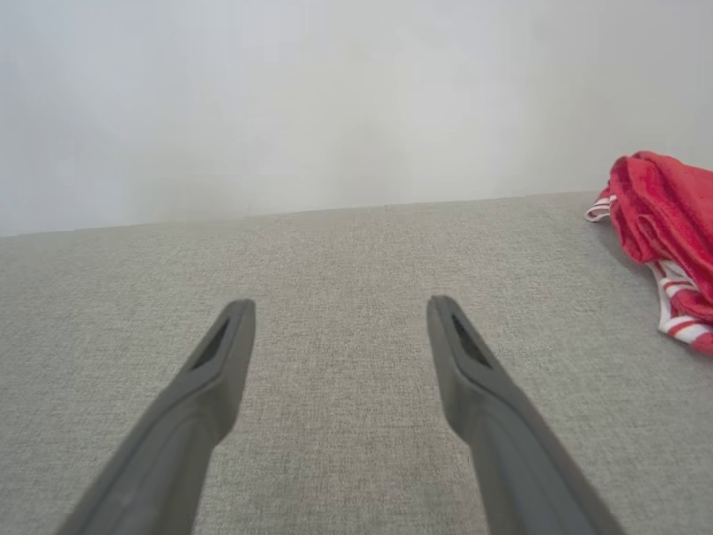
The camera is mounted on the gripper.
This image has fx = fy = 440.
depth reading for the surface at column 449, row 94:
50.8 cm
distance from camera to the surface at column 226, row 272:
28.6 cm
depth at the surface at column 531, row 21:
47.1 cm
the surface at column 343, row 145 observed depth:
53.8 cm
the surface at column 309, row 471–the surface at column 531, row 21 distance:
50.2 cm
